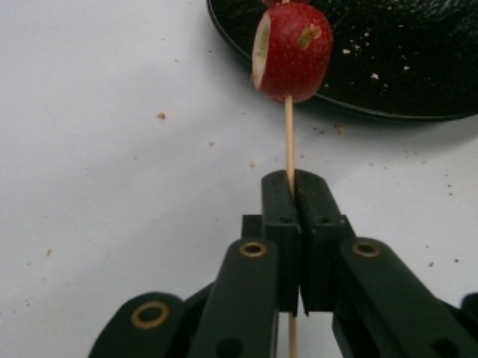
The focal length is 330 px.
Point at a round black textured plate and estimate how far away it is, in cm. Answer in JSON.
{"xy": [424, 66], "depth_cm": 21.0}
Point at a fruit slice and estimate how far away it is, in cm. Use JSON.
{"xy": [293, 38], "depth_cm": 8.9}
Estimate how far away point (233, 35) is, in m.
0.184
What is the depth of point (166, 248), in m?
0.133
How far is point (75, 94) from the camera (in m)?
0.174
